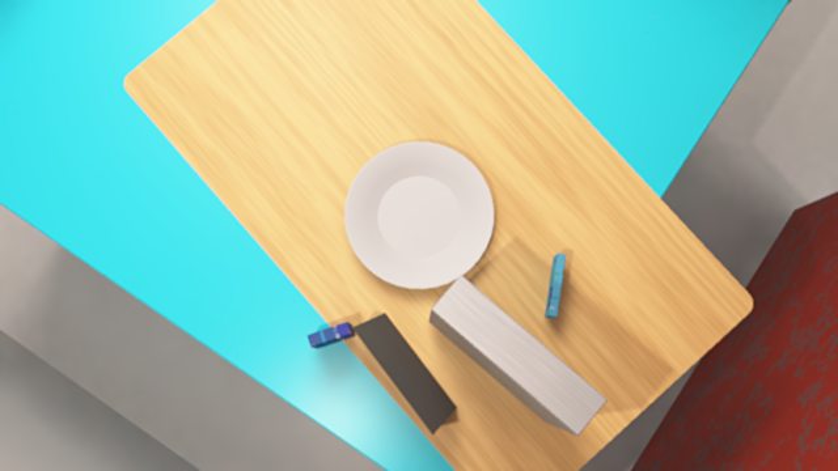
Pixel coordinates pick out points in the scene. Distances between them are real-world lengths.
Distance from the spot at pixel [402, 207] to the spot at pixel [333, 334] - 18 cm
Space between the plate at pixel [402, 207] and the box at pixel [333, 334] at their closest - 6 cm
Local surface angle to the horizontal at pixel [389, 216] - 0 degrees
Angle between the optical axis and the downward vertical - 8 degrees
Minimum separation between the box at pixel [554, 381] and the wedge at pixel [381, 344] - 3 cm
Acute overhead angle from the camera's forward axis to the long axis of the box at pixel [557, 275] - 9 degrees
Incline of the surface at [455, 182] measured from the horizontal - 25 degrees
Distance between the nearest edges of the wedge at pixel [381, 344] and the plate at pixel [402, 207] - 4 cm
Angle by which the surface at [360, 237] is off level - 28 degrees
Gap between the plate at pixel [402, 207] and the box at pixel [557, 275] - 8 cm
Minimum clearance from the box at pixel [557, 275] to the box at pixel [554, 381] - 5 cm
